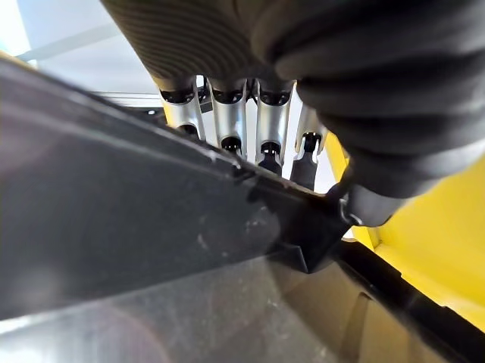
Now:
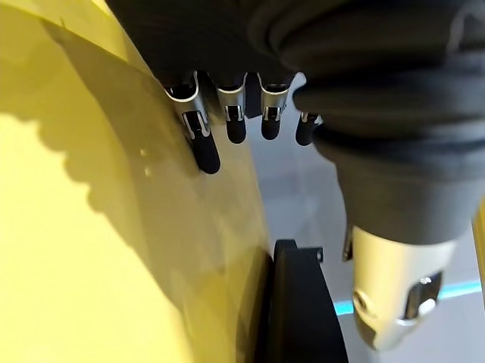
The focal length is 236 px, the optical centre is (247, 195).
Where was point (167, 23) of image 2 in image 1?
on the gripper
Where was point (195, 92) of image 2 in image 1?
on the gripper
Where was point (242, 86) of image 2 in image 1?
on the gripper
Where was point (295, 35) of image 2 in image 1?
on the gripper
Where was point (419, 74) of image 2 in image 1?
on the gripper
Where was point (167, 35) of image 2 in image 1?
on the gripper
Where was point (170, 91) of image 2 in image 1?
on the gripper
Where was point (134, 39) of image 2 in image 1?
on the gripper
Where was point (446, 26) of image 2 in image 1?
on the gripper
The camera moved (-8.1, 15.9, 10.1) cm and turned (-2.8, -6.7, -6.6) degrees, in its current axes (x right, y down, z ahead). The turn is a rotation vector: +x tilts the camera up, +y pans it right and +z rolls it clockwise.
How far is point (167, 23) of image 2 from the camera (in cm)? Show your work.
Match in image 1: it moves with the camera, so can't triangulate
Depth by eye ≈ 6.6 cm
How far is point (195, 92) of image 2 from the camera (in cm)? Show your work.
Match in image 1: it moves with the camera, so can't triangulate
Depth by eye ≈ 10.6 cm
